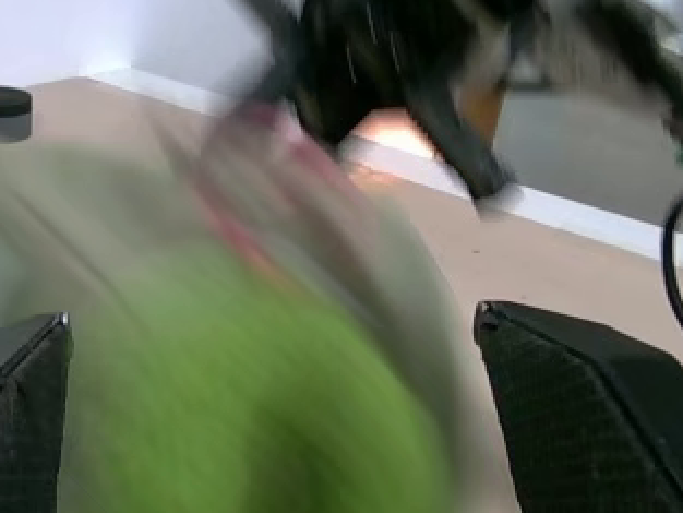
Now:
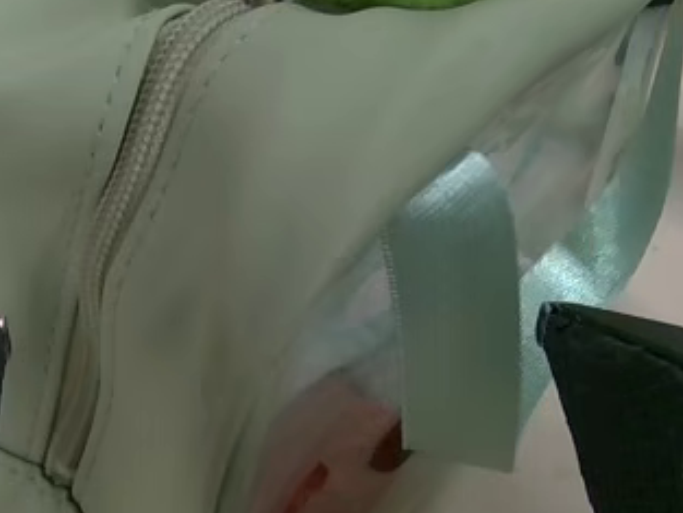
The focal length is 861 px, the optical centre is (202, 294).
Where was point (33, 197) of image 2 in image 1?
out of view
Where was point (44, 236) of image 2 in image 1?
out of view
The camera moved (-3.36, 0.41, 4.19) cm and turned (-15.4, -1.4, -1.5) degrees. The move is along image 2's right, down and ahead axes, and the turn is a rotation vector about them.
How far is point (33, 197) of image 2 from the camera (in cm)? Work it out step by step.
Same point in image 1: out of view, so can't triangulate
Depth by eye ≈ 12.6 cm
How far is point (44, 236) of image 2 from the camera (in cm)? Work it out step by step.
Same point in image 1: out of view, so can't triangulate
Depth by eye ≈ 12.7 cm
